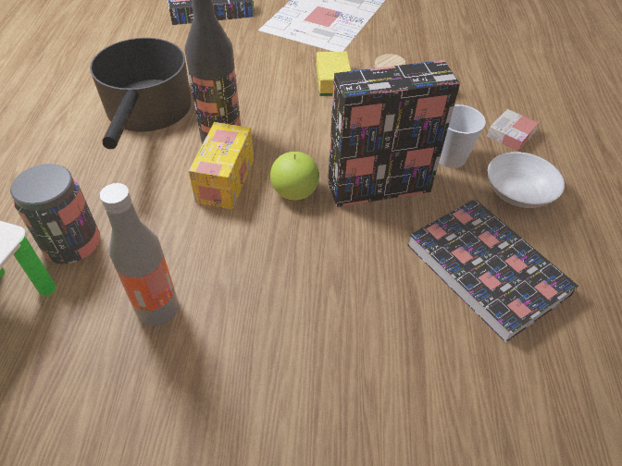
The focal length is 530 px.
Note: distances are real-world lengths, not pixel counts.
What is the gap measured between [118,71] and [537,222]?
2.715 feet

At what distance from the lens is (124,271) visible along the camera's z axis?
2.099ft

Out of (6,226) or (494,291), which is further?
(494,291)

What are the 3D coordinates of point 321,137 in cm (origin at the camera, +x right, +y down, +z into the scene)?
(2.0, -17.9, 99.9)

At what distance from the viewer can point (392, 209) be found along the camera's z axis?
0.884 m

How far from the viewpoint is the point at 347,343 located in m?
0.724

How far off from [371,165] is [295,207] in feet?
0.475

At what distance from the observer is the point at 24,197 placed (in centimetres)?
70.6

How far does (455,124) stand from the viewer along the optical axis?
0.948 metres

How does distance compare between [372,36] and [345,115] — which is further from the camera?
[372,36]

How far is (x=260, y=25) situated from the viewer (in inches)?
49.41

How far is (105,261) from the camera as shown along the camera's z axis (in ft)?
2.643

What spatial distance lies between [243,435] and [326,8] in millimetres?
1044

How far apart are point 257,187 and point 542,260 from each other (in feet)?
1.527

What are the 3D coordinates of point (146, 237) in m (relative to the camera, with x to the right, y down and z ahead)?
(-0.193, 0.005, 0.629)

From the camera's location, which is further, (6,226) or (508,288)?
(508,288)

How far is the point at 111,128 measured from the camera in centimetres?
81.7
